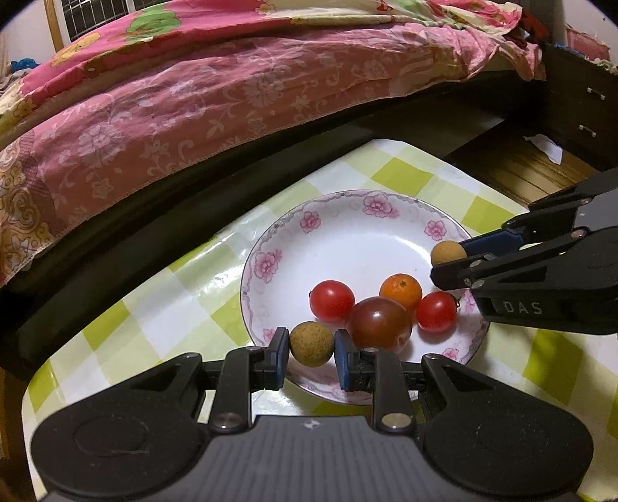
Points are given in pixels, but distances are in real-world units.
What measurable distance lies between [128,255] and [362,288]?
0.210 meters

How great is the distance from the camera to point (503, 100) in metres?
0.589

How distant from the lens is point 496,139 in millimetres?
877

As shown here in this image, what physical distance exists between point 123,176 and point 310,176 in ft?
0.636

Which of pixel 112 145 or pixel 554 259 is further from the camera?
pixel 112 145

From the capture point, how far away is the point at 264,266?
218 millimetres

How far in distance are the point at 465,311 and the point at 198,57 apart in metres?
0.323

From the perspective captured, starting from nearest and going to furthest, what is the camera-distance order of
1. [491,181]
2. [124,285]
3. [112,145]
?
[112,145] → [124,285] → [491,181]

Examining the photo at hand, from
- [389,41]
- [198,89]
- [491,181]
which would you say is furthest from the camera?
[491,181]

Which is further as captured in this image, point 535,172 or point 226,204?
point 535,172

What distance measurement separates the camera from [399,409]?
0.063 m

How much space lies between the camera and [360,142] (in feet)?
1.109

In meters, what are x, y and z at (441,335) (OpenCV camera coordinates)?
(0.091, 0.047, 0.180)

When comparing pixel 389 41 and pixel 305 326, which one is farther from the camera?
pixel 389 41

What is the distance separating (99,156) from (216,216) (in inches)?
5.14

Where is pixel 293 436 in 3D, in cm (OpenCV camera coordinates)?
(-0.3, 3.5, 5.3)

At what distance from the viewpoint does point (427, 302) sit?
0.580 ft

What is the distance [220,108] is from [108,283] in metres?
0.194

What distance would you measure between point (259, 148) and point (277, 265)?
13.2 centimetres

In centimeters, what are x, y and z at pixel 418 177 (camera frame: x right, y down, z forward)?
(12.3, -10.2, 29.9)

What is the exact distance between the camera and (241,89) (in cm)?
22.6

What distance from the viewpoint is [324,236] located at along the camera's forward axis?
0.247m

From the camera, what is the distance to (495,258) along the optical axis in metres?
0.125
